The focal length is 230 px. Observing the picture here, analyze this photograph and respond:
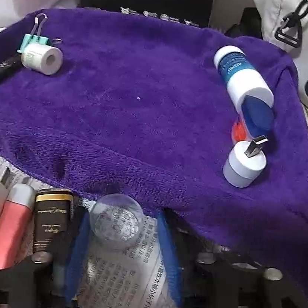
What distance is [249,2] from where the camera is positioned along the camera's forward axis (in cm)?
31.1

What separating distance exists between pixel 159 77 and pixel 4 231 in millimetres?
182

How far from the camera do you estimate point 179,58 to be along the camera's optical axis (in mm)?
239

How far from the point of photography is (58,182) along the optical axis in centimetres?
12.5

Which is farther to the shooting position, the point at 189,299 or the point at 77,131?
the point at 77,131

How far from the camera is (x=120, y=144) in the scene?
6.04 inches

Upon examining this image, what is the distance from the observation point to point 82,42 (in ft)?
0.810

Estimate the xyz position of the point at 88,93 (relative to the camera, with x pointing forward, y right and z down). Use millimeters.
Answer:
(185, -55, -52)

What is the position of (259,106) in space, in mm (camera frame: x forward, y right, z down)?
(145, 74, -32)

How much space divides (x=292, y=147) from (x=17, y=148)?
18.4 cm

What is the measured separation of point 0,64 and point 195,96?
219 millimetres

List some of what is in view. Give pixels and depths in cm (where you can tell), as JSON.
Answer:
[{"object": "clear round cap", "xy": [117, 222]}, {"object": "binder clip", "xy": [33, 39]}, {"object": "bottle", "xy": [242, 78], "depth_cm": 17.5}, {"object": "purple towel", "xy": [119, 111], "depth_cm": 17.4}]

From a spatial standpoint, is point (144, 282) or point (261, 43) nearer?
point (144, 282)

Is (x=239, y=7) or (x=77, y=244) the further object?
(x=239, y=7)

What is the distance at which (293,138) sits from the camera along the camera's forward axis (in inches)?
5.91

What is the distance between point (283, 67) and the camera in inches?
7.95

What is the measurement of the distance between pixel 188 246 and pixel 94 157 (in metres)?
0.058

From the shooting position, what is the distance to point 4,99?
17.0 cm
